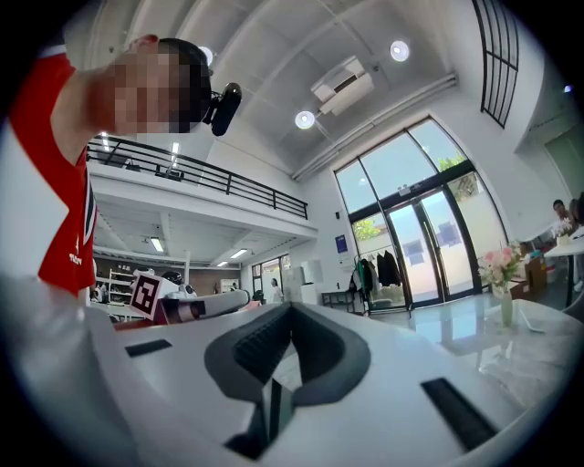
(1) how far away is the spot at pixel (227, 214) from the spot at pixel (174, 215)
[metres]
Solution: 1.19
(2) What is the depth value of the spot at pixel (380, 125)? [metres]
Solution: 2.97
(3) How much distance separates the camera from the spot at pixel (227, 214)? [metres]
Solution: 2.52
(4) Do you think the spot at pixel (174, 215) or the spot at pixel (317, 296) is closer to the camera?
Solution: spot at pixel (174, 215)
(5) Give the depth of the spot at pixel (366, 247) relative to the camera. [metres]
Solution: 3.32
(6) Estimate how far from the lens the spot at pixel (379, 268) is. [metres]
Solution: 2.69
